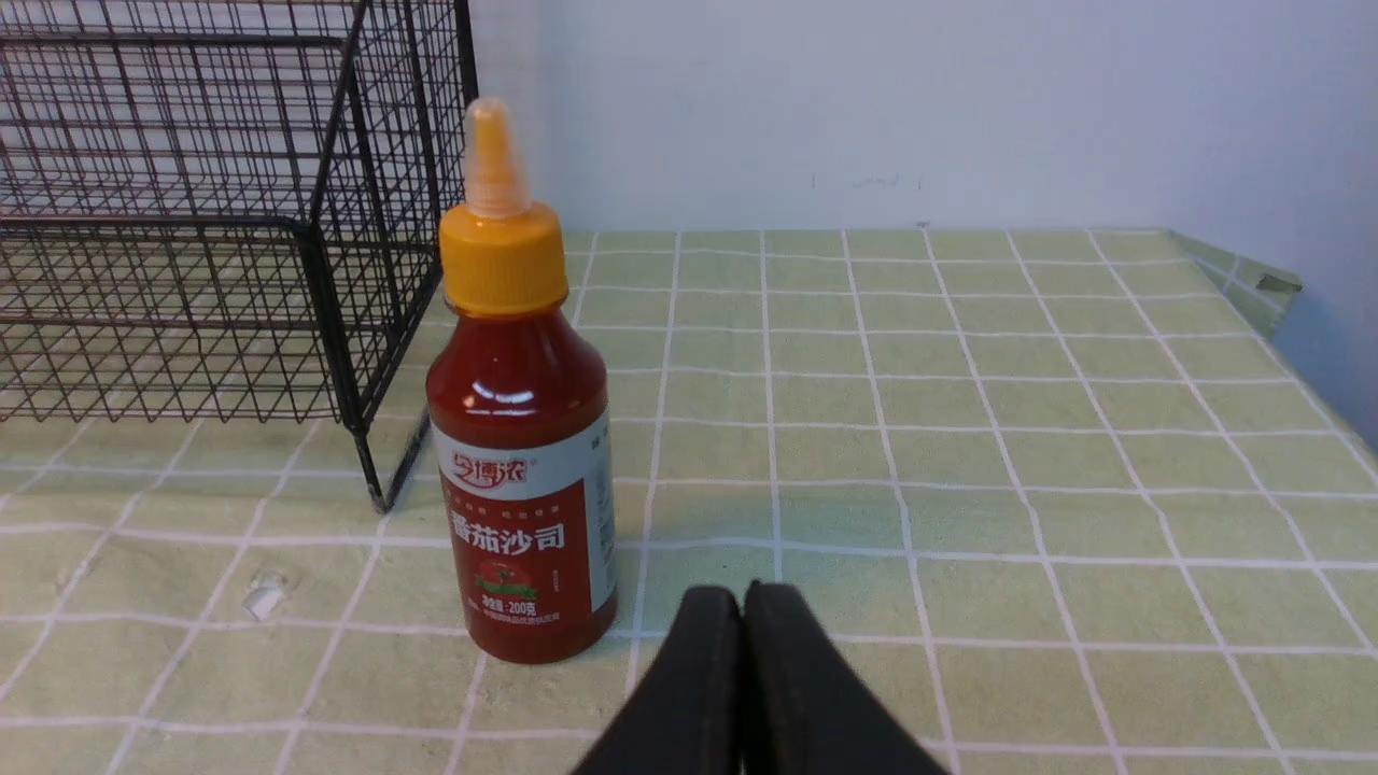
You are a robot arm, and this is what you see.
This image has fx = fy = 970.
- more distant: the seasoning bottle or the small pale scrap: small pale scrap
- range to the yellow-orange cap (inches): 9.7
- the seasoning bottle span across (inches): 2.0
